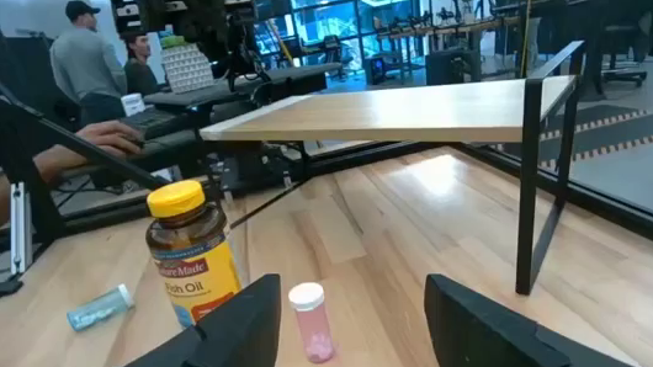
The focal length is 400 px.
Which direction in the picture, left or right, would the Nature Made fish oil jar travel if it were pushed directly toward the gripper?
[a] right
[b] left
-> a
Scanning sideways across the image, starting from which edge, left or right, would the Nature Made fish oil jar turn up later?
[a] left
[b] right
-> b
